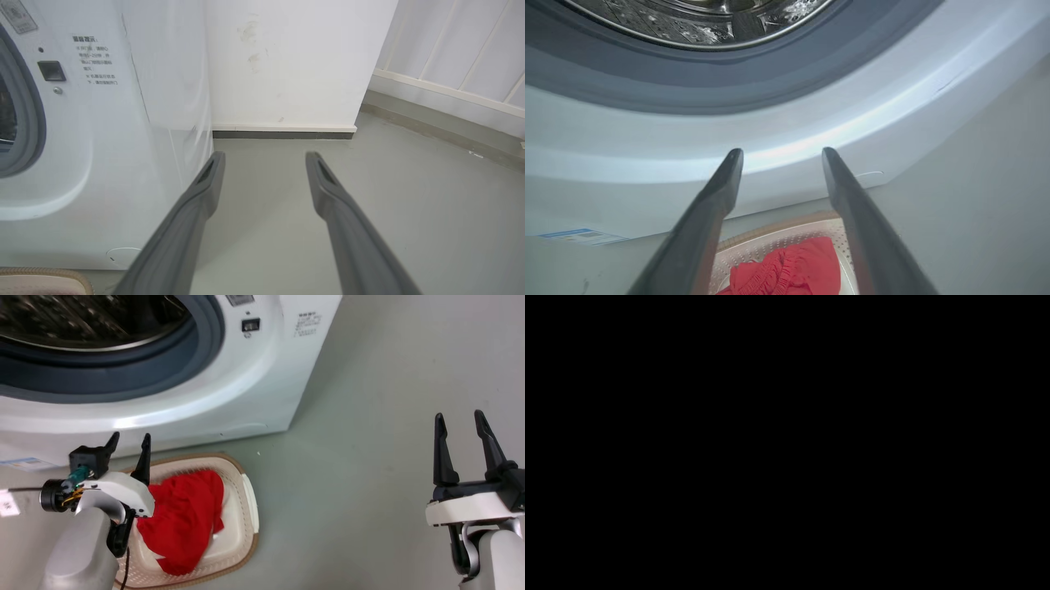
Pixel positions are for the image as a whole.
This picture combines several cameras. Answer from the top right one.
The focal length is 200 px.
Which one is more distant from the lens: point (x=648, y=246) or point (x=1003, y=13)?

Farther: point (x=648, y=246)

Would you say point (x=912, y=40) lies more than 9 inches from where the camera is? Reply YES or NO.

NO

Which object has the greater depth, point (x=961, y=228) or point (x=834, y=107)?

I'd go with point (x=961, y=228).

